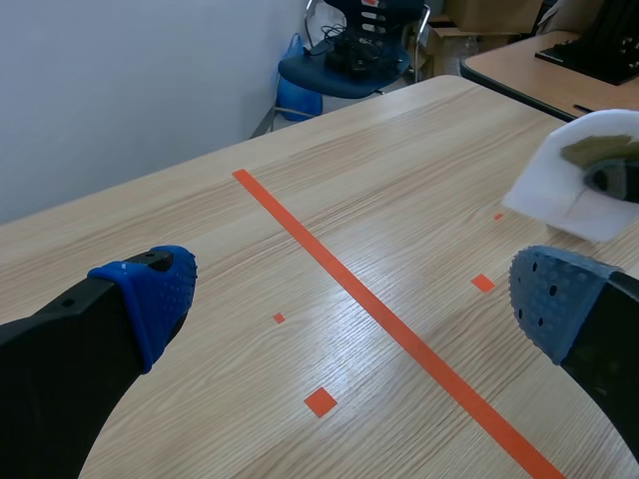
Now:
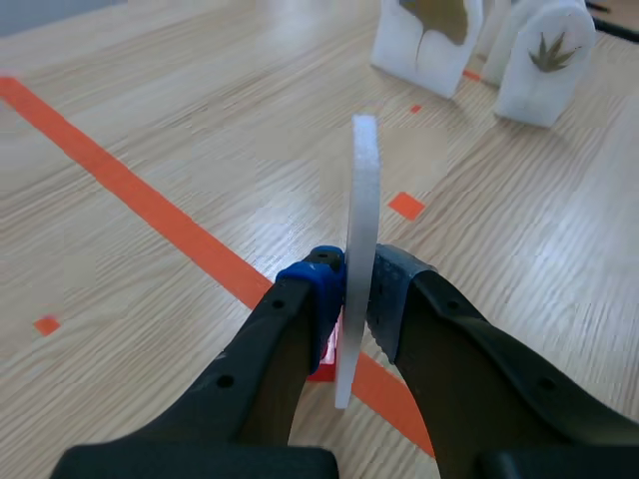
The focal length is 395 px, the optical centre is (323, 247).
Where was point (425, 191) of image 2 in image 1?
[497, 275]
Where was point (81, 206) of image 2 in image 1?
[290, 255]
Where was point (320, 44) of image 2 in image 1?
[434, 162]
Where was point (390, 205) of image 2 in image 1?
[472, 281]
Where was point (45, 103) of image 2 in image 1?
[265, 189]
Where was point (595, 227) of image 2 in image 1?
hidden
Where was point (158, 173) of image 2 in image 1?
[332, 241]
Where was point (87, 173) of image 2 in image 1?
[291, 236]
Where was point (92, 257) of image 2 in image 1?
[299, 286]
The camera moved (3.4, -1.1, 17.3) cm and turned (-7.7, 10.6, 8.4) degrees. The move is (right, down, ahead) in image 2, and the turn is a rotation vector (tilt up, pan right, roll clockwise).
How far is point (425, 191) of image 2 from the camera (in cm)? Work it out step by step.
Match in image 1: (497, 275)
Lens distortion: small
With the camera's turn undone = (497, 275) rotated by (7.7, -10.6, -8.4) degrees = (414, 203)
Disparity in y = 203 - 191 = 12 px
Pixels from centre = 203 - 247 = -44 px
Depth = (focal length · move down - pixels from centre · move ahead) / disparity = (395 · (-1.1) - (-44) · 17.3) / 12 = (-434.5 - (-761.2)) / 12 = 326.7 / 12 = 27.2 cm
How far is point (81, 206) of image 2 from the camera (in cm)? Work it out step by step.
Match in image 1: (290, 255)
Lens distortion: small
With the camera's turn undone = (290, 255) rotated by (7.7, -10.6, -8.4) degrees = (212, 212)
Disparity in x = 212 - 81 = 131 px
Pixels from centre = 212 - 323 = -111 px
Depth = (focal length · move right - pixels from centre · move ahead) / disparity = (395 · 3.4 - (-111) · 17.3) / 131 = (1343 - (-1920.3)) / 131 = 3263.3 / 131 = 24.9 cm
